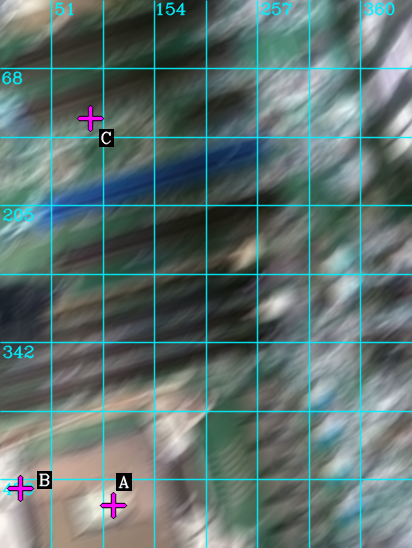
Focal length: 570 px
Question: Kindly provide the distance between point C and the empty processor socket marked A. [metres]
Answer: ~0.153 meters

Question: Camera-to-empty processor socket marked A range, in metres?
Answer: ~0.221 meters

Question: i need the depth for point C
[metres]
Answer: ~0.227 meters

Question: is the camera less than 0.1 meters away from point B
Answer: No

